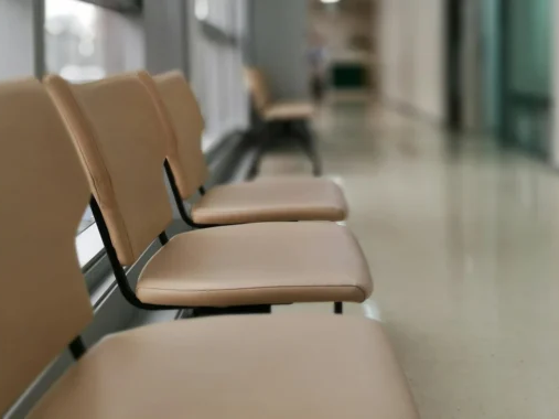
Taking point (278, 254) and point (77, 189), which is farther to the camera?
point (278, 254)

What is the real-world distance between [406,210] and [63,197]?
369 cm

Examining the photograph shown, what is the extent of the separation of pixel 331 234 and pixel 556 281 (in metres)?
1.45

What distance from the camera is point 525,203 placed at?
4898 mm

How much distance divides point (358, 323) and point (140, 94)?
982 mm

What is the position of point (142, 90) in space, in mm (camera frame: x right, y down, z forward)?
(-353, -306, 2071)

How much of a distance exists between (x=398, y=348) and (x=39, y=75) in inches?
51.3

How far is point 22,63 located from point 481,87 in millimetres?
8575

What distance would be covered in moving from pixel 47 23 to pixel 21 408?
4.40ft

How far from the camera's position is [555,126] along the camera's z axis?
645 centimetres

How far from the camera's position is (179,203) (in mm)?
2432

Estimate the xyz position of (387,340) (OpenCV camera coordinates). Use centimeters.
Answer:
(17, 21, 127)

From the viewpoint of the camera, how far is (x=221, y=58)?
24.6ft

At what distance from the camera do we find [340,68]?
25.2m

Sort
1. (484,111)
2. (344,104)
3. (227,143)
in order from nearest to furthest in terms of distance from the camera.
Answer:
(227,143) < (484,111) < (344,104)

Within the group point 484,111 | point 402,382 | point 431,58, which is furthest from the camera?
point 431,58

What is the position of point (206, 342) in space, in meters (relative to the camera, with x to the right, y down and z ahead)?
(-0.12, 0.21, 1.27)

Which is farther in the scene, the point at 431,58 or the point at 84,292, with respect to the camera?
the point at 431,58

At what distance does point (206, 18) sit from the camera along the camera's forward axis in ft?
20.2

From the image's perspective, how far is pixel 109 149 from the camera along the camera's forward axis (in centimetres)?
165

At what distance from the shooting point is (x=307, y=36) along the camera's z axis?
341 inches

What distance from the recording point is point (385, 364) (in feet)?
3.81
